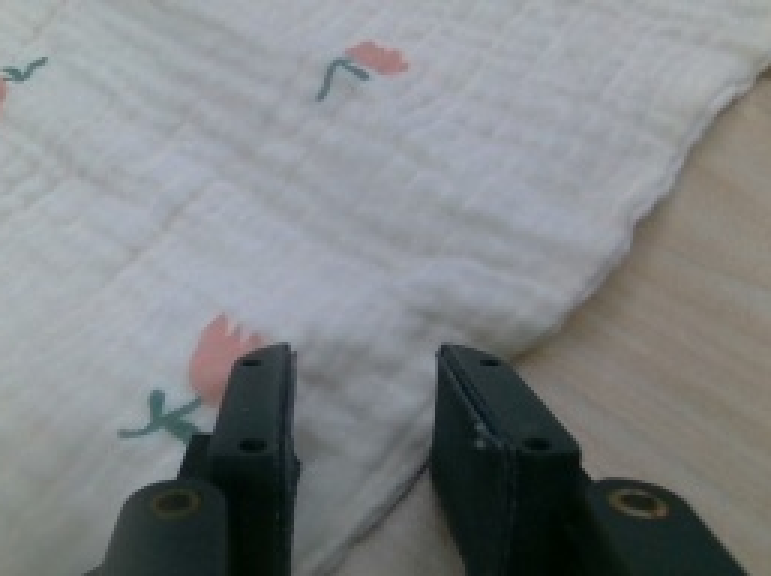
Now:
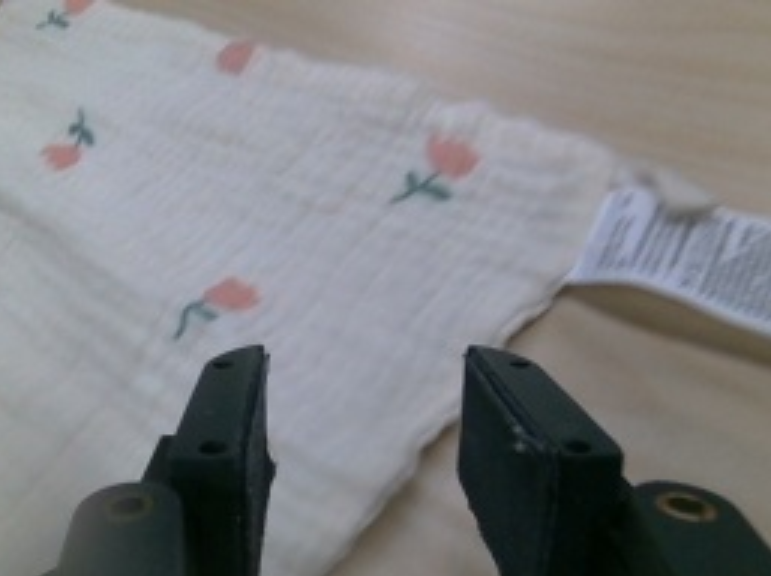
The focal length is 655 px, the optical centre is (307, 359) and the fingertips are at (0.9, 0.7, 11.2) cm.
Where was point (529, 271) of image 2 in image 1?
[734, 42]
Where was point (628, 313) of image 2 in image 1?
out of view
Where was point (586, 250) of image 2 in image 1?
out of view
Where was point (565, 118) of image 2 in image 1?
out of view
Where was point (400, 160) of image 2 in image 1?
out of view
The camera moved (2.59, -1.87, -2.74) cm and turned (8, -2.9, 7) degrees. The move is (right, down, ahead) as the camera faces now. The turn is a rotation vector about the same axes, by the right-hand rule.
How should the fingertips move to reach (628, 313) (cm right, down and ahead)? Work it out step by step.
In image 1: out of view, so can't triangulate
Depth ≈ 15.5 cm
Right of the camera = (x - centre x) * depth / focal length = (628 - 307) * 15.5 / 655 = 7.6 cm
Down from the camera = (y - centre y) * depth / focal length = (313 - 359) * 15.5 / 655 = -1.1 cm
Offset = (right, down, depth) - fingertips = (7.6, -1.1, 15.5) - (0.9, 0.7, 11.2) = (6.7, -1.8, 4.3) cm
If I closed now, would that point be between the fingertips? no
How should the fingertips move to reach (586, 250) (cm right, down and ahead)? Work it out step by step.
In image 1: out of view, so can't triangulate
Depth ≈ 16.6 cm
Right of the camera = (x - centre x) * depth / focal length = (586 - 307) * 16.6 / 655 = 7.1 cm
Down from the camera = (y - centre y) * depth / focal length = (250 - 359) * 16.6 / 655 = -2.8 cm
Offset = (right, down, depth) - fingertips = (7.1, -2.8, 16.6) - (0.9, 0.7, 11.2) = (6.2, -3.5, 5.4) cm
If I closed now, would that point be between the fingertips? no
